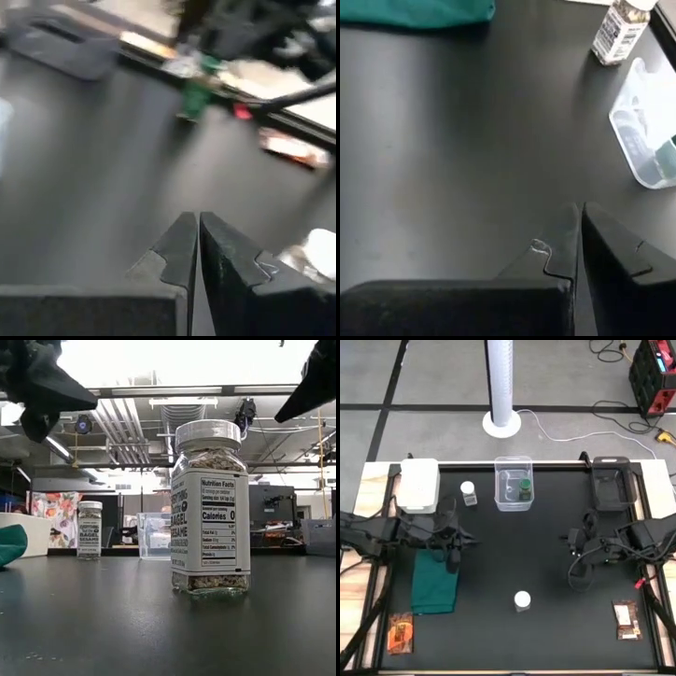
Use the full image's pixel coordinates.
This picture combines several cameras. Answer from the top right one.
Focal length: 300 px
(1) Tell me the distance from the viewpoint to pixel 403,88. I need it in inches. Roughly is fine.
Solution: 14 inches
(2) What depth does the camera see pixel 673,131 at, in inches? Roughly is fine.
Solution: 15 inches
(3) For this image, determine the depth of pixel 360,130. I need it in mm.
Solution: 320 millimeters
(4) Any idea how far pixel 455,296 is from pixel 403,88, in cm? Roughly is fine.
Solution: 35 centimeters
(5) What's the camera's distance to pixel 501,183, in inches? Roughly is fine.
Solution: 12 inches
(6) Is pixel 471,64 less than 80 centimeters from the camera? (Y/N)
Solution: Y
